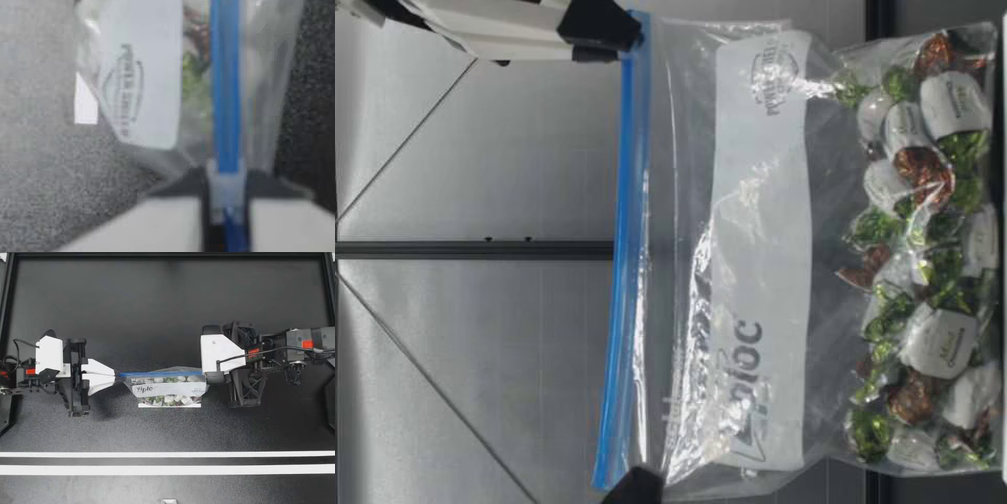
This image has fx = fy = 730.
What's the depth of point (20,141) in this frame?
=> Looks like 22.2cm.
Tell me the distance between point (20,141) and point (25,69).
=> roughly 2.2cm
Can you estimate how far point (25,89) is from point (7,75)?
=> Estimated: 0.7cm.
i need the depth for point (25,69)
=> Looks like 22.1cm.
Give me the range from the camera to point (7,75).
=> Looks like 22.1cm.
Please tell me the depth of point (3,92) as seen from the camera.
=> 22.1cm or so.
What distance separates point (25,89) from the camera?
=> It's about 22.1cm away.
